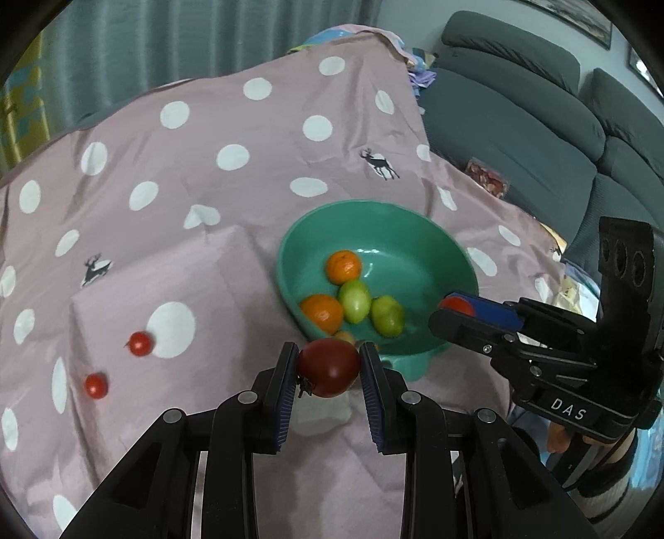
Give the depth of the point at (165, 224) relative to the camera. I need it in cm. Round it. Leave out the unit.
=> 34
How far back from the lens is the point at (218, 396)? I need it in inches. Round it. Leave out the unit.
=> 8
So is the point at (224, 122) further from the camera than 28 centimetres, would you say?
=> Yes.
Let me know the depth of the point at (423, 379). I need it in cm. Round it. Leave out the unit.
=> 24
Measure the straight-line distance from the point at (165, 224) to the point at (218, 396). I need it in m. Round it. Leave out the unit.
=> 0.29
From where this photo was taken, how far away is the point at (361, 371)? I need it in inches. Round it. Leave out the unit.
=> 4
